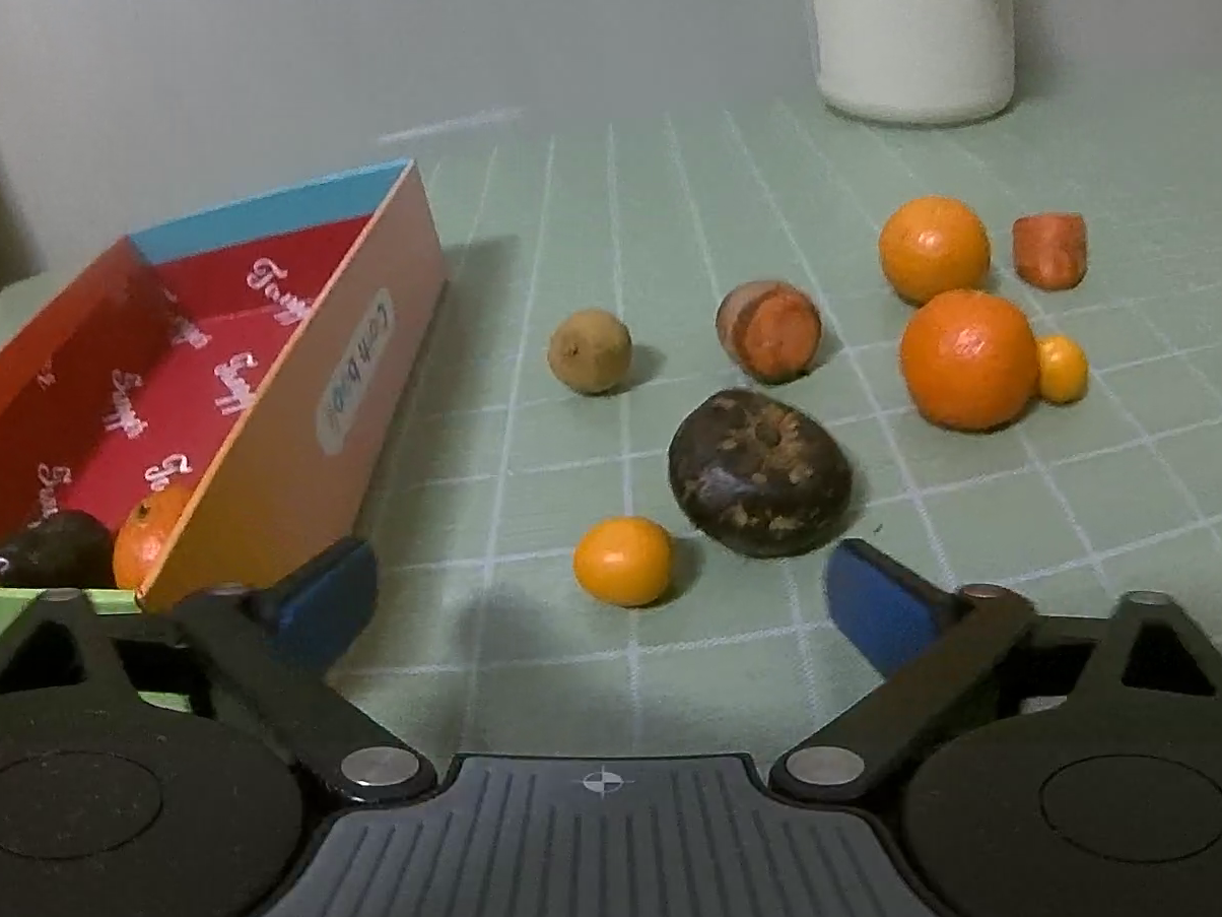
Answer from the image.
At a 1 centimetre opening, is the small kumquat too wide for the gripper fingers? Write 1 for yes and 0 for no.
1
With respect to the small kumquat, is the box near (x=361, y=395) on the right or the left as seen in the photo?
left
To drag the box near (x=361, y=395) across to the small kumquat, does it go up or down in the image?
down
